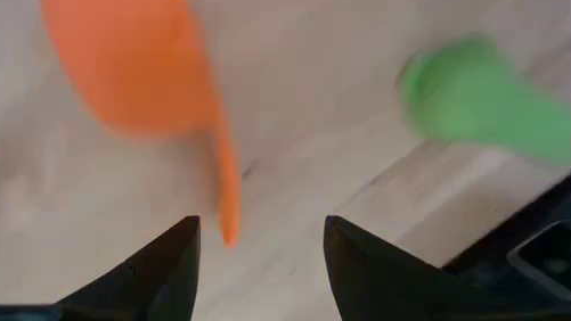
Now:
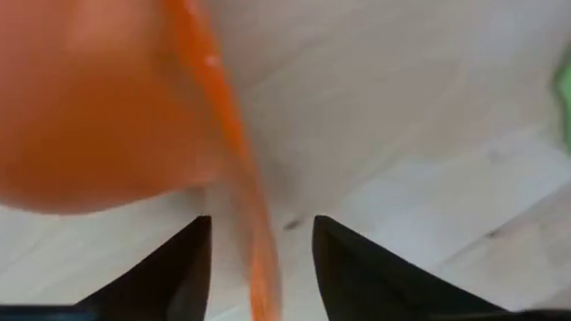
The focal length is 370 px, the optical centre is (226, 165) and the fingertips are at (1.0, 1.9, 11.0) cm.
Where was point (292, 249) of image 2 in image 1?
[249, 190]
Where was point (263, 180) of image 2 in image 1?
[231, 141]
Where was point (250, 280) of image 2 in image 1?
[220, 211]
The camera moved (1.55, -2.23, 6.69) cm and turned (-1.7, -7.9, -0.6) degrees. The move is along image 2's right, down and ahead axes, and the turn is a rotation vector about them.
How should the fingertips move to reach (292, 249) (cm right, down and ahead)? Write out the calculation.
In image 1: (249, 190)
Lens distortion: small
Corrected for the turn = (249, 190) rotated by (1.7, 7.9, 0.6) degrees = (301, 180)
Shift in y = 180 - 249 = -69 px
Pixels from centre = 180 - 165 = 15 px
Depth = (focal length · move down - pixels from centre · move ahead) / shift = (370 · (-2.23) - 15 · 6.69) / (-69) = (-825.1 - 100.35) / (-69) = -925.45 / (-69) = 13.4 cm
Right of the camera = (x - centre x) · depth / focal length = (292 - 226) · 13.4 / 370 = 2.4 cm
Down from the camera = (y - centre y) · depth / focal length = (249 - 165) · 13.4 / 370 = 3.0 cm
Offset = (right, down, depth) - fingertips = (2.4, 3.0, 13.4) - (1.0, 1.9, 11.0) = (1.4, 1.1, 2.4) cm
Is that point where the fingertips would close? no
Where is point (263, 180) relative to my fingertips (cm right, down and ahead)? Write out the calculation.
In image 1: (231, 141)
Lens distortion: small
Corrected for the turn = (231, 141) rotated by (1.7, 7.9, 0.6) degrees = (283, 130)
Shift in y = 130 - 180 = -50 px
Pixels from centre = 130 - 165 = -35 px
Depth = (focal length · move down - pixels from centre · move ahead) / shift = (370 · (-2.23) - (-35) · 6.69) / (-50) = (-825.1 - (-234.15)) / (-50) = -590.95 / (-50) = 11.8 cm
Right of the camera = (x - centre x) · depth / focal length = (263 - 226) · 11.8 / 370 = 1.2 cm
Down from the camera = (y - centre y) · depth / focal length = (180 - 165) · 11.8 / 370 = 0.5 cm
Offset = (right, down, depth) - fingertips = (1.2, 0.5, 11.8) - (1.0, 1.9, 11.0) = (0.2, -1.4, 0.8) cm
Is that point where the fingertips would close? maybe
